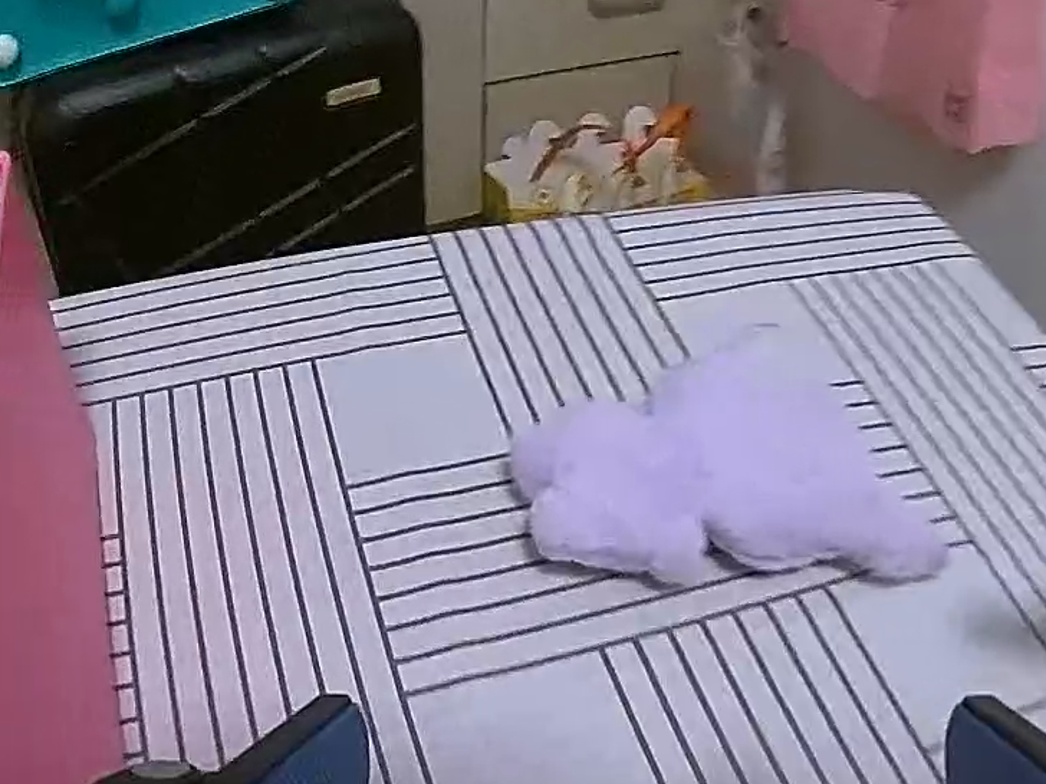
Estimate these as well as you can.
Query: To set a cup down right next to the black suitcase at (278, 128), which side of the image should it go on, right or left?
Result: left
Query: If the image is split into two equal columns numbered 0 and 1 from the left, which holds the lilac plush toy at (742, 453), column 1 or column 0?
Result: column 1
